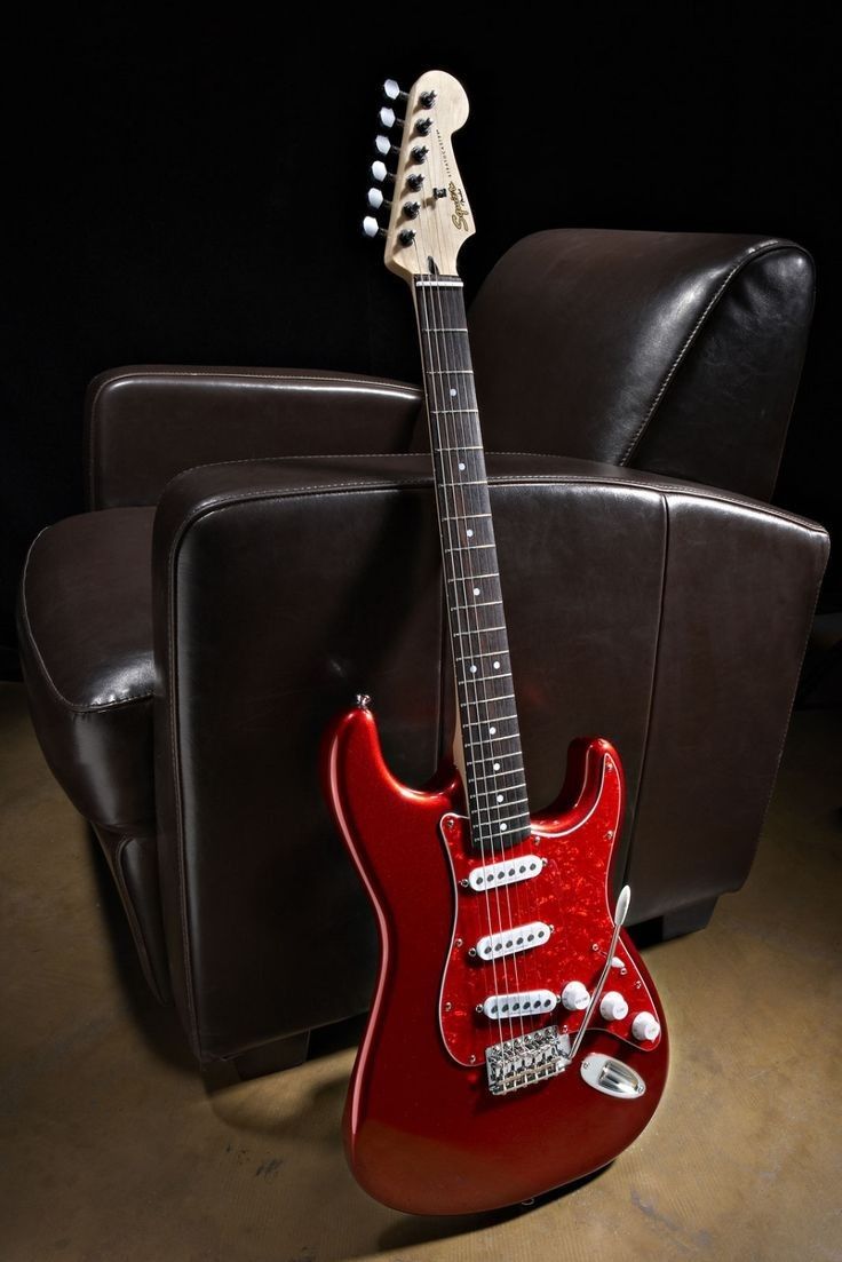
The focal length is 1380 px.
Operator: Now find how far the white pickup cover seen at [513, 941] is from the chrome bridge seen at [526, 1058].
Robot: ~0.3 ft
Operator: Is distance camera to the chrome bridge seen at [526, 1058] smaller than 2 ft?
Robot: no
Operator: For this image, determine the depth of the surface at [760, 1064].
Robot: ~4.7 ft
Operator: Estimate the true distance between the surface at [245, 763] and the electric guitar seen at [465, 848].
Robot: ~0.7 ft
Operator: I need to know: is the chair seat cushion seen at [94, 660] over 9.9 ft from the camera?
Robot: no
